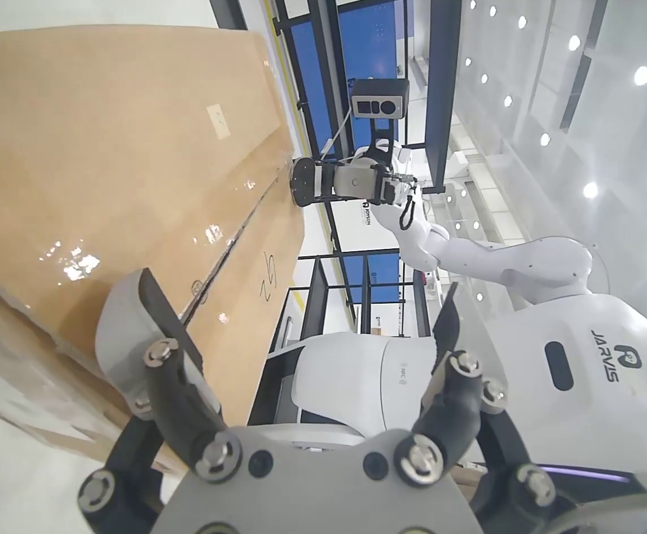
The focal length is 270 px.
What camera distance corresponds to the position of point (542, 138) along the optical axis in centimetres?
400.7

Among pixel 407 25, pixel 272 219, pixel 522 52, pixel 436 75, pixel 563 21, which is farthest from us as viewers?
pixel 522 52

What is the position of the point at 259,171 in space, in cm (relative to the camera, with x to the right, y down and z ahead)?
(-5.6, -8.4, 23.7)

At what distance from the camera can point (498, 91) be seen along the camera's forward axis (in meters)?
4.40

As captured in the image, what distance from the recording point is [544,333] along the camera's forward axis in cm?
39.0

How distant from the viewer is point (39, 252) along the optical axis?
71mm

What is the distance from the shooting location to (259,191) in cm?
23.5

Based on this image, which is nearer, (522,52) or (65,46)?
(65,46)

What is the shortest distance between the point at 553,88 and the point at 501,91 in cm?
89.7

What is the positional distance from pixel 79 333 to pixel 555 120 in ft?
17.72

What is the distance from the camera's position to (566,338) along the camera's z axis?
36.3cm

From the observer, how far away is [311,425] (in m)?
0.54

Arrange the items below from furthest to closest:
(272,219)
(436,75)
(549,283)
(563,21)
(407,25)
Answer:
1. (563,21)
2. (407,25)
3. (436,75)
4. (549,283)
5. (272,219)

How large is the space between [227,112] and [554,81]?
537.3 centimetres

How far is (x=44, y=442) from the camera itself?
185mm

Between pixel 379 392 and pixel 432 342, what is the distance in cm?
14.0

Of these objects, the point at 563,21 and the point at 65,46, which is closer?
the point at 65,46

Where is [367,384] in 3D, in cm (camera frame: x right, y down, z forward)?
(8.1, 21.5, 49.0)

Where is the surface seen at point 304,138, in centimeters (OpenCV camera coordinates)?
(-21.0, -145.0, 306.2)

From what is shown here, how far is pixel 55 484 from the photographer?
0.636ft

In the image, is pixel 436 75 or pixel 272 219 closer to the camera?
pixel 272 219

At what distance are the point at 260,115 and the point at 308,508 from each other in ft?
0.89

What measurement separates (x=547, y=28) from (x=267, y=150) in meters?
5.50
